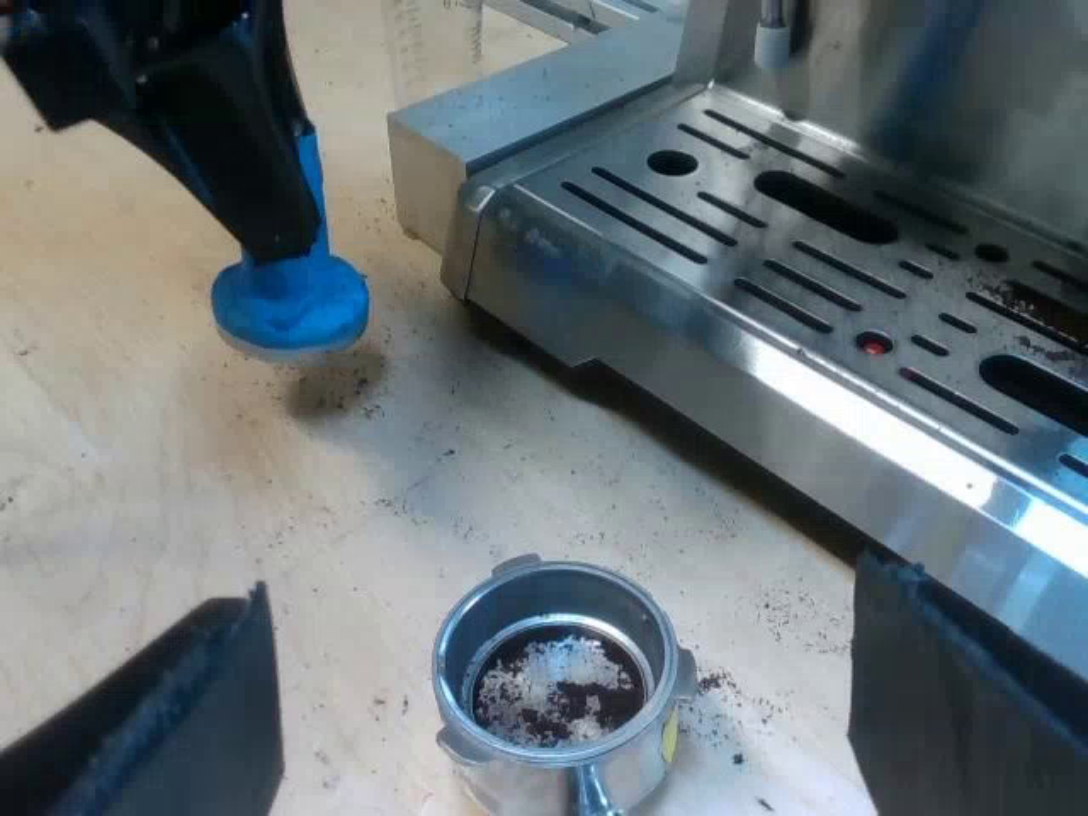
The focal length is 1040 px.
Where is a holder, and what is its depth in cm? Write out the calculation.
Pixel: (447, 660)
Edges: (434, 685), (680, 685)
Size in pixels = 680 - 434 = 246 px
Real size ≈ 5.7 cm
Distance = focal length · real size / size in pixels = 1040 · 5.7 / 246 = 24.1 cm
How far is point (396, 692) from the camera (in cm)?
28.5
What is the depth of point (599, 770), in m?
0.230
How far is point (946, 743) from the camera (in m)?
0.093
